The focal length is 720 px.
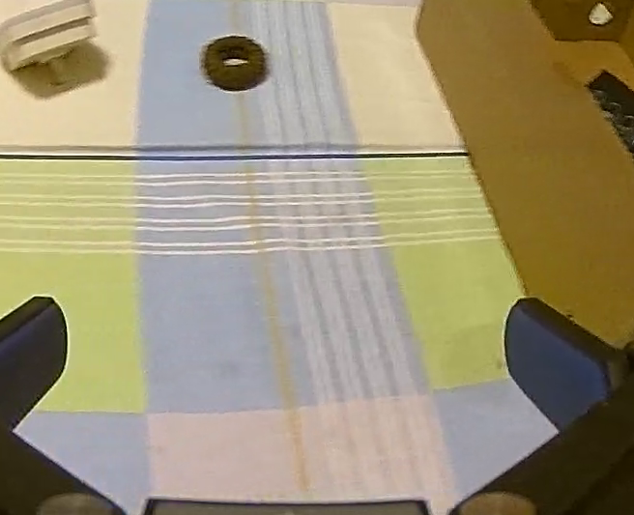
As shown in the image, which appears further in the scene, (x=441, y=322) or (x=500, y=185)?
(x=500, y=185)

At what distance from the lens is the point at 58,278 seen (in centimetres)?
37.8

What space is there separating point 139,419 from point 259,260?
118 mm

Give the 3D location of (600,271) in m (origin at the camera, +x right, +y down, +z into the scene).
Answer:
(0.143, 0.011, 0.347)

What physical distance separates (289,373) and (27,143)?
0.221 m

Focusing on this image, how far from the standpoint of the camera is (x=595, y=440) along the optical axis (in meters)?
0.078

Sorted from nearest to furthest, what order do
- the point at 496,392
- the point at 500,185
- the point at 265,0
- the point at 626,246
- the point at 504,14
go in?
1. the point at 626,246
2. the point at 496,392
3. the point at 504,14
4. the point at 500,185
5. the point at 265,0

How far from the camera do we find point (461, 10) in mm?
475

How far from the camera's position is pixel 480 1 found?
0.443 meters

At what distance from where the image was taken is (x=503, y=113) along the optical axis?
433 millimetres

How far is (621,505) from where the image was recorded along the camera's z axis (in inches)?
2.51

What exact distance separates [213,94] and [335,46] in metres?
0.113

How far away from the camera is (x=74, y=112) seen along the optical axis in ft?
1.478

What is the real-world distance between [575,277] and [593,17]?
0.324 m

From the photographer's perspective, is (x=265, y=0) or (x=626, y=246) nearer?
(x=626, y=246)

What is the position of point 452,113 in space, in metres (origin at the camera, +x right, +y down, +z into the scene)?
(0.098, -0.102, 0.507)

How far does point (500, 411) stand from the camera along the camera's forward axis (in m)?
0.376

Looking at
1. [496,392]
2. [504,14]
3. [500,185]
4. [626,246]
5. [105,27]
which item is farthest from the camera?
[105,27]

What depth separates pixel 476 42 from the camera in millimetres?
458

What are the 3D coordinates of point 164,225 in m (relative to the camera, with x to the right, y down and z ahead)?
(-0.088, -0.018, 0.413)

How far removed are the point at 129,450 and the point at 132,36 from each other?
31.4 centimetres

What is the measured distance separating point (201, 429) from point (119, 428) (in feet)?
0.129

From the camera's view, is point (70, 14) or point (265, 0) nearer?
point (70, 14)
